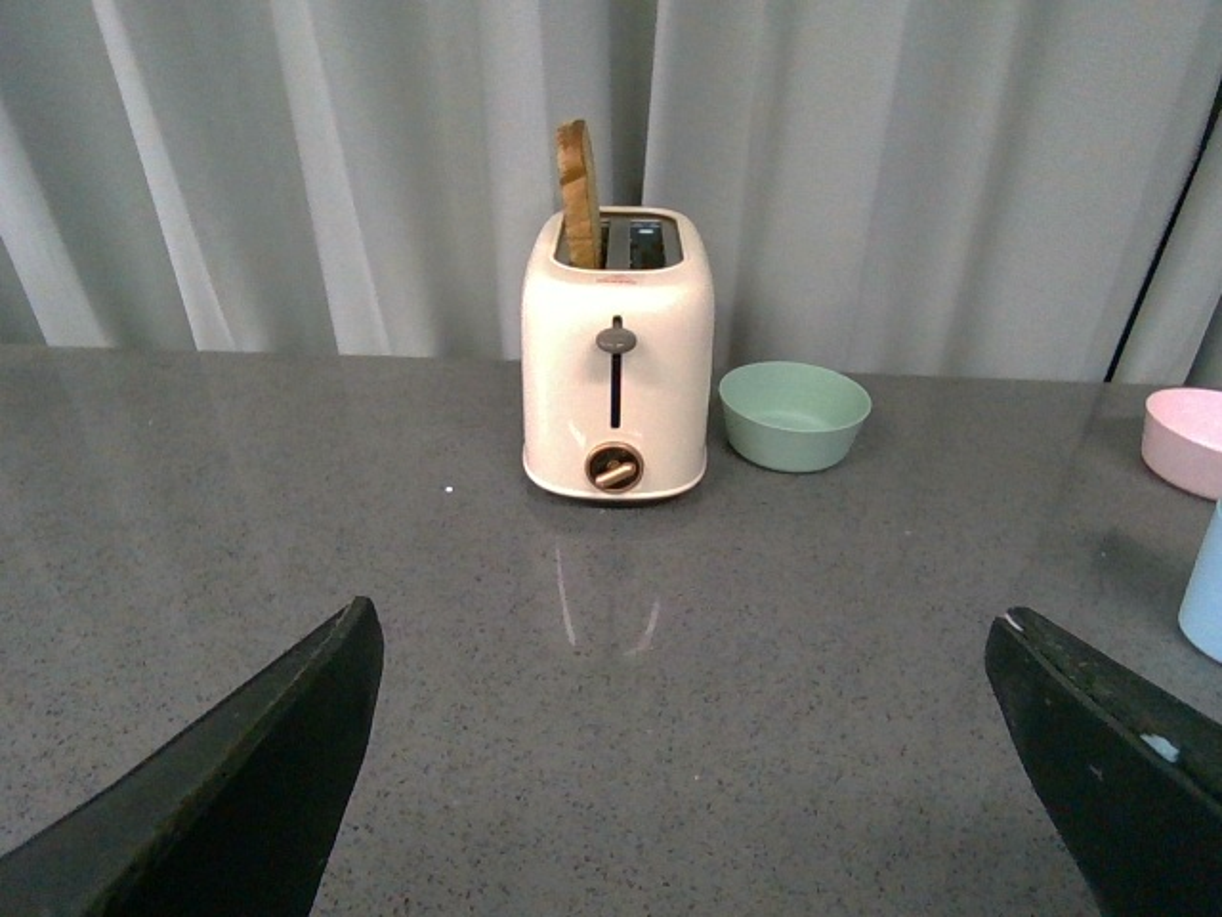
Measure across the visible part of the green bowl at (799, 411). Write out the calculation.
Actual size ≈ 11.4 cm
Opposite edges: (726, 416), (865, 416)
Size in pixels = 865 - 726 = 139 px
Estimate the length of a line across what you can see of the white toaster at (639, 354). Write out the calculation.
Actual size ≈ 12.2 cm
Opposite edges: (522, 354), (711, 354)
Size in pixels = 711 - 522 = 189 px
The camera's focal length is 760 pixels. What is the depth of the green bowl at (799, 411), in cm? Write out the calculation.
Depth = focal length · actual size / size in pixels = 760 · 11.4 / 139 = 62.3 cm
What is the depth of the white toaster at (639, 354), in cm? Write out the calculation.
Depth = focal length · actual size / size in pixels = 760 · 12.2 / 189 = 49.1 cm
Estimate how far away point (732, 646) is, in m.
0.43
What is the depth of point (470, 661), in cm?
41.9
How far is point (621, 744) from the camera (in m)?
0.37
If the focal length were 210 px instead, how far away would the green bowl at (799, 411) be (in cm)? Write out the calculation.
Depth = focal length · actual size / size in pixels = 210 · 11.4 / 139 = 17.2 cm
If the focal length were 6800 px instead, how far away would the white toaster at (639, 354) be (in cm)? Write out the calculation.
Depth = focal length · actual size / size in pixels = 6800 · 12.2 / 189 = 438.9 cm
